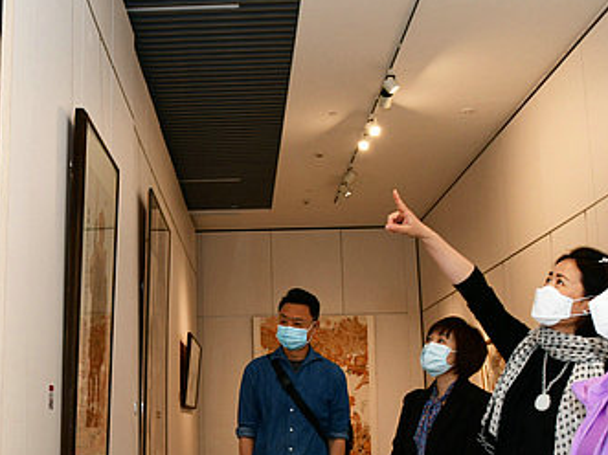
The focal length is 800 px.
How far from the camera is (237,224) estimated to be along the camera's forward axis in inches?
523

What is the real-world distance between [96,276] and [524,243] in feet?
17.9

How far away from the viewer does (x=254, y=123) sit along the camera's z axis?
29.4 ft

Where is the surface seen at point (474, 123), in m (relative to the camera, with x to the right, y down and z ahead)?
(1.83, -1.10, 9.33)

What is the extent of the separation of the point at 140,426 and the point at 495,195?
5.22 metres

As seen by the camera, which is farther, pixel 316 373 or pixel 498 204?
pixel 498 204

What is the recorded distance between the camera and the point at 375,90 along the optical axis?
8.33 m

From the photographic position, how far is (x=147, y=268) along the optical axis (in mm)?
6571

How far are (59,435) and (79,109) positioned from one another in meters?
1.65

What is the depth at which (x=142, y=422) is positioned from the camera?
6.34 m

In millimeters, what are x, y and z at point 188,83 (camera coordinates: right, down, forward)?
(-1111, -1345, 7624)

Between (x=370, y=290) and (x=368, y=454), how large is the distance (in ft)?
8.92

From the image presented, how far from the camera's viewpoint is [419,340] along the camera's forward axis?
13.4 metres

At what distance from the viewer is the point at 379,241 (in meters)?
13.9

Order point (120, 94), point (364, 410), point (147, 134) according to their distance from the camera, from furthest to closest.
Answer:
point (364, 410) > point (147, 134) > point (120, 94)

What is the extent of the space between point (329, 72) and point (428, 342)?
4593 millimetres

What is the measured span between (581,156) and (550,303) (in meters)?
5.16

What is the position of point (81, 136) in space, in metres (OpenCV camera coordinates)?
(-1.12, -0.45, 3.94)

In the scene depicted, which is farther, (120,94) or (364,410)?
(364,410)

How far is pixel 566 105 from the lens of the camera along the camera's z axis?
7662mm

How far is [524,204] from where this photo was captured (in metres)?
8.67

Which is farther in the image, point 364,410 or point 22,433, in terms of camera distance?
point 364,410

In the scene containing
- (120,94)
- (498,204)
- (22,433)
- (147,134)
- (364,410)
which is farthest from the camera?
(364,410)
